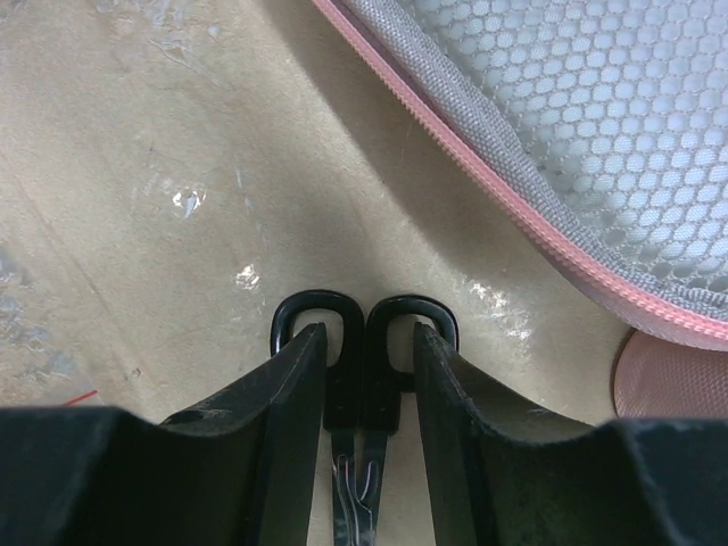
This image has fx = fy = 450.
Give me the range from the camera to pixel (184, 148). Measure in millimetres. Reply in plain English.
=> The camera sees pixel (184, 148) at a depth of 149 mm.
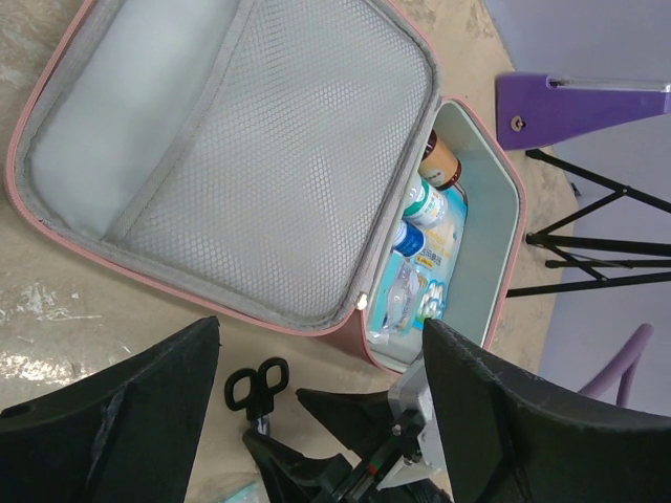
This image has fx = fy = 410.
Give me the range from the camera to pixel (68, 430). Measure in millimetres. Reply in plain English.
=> The camera sees pixel (68, 430) at a depth of 64 mm.
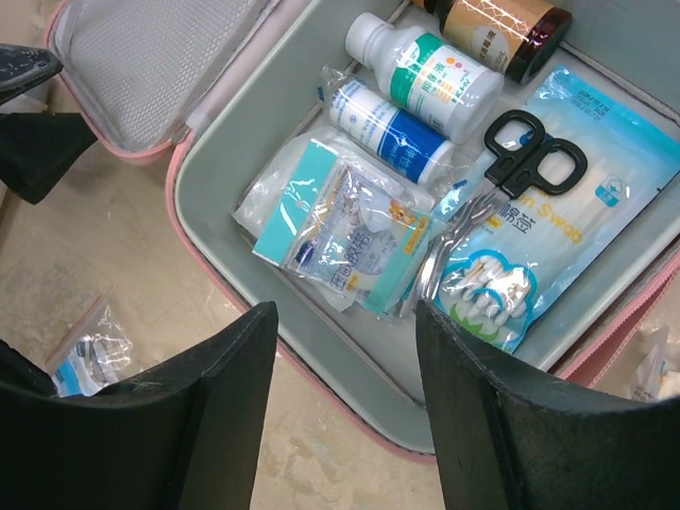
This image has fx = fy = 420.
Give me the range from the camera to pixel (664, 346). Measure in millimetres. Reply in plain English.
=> The camera sees pixel (664, 346) at a depth of 243 mm.
